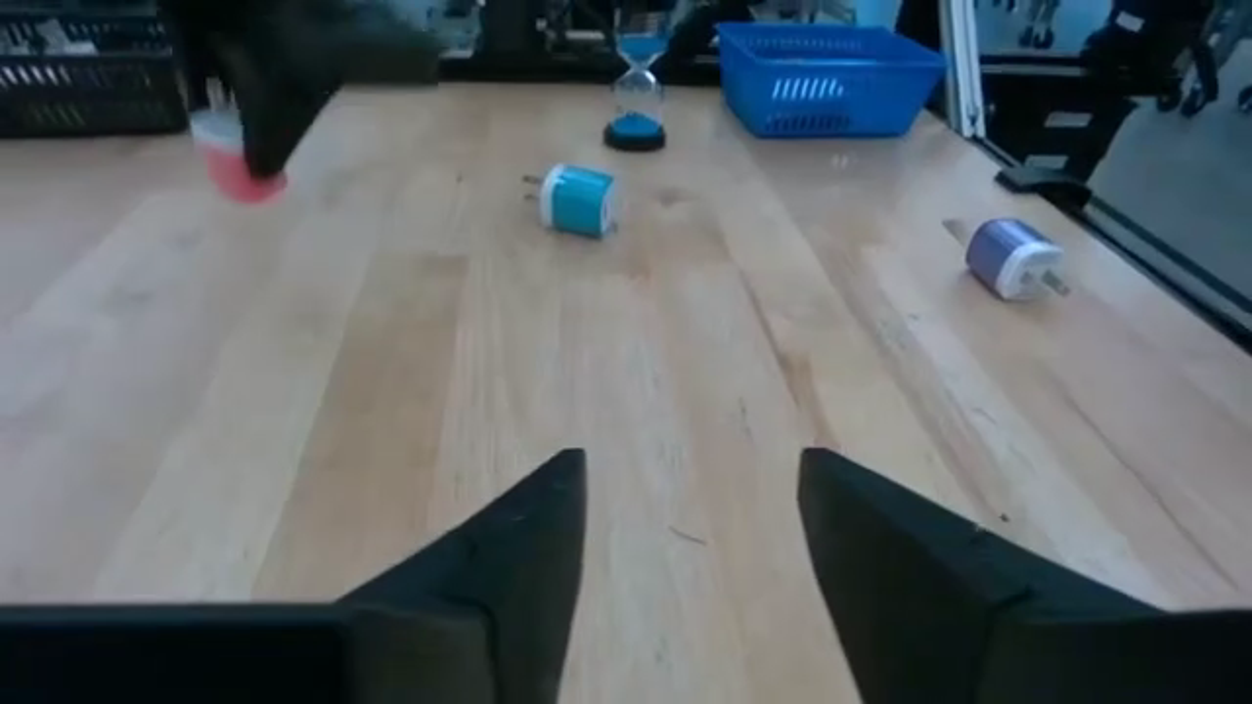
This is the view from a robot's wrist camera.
In a swap of the purple charger seen at 1012,255 and the blue charger seen at 578,200, is the purple charger seen at 1012,255's trip across the image toward the right or left?
Answer: left
After turning the printed photo 180 degrees, which side of the blue charger seen at 578,200 is the purple charger seen at 1012,255 on, right or left?
Answer: left
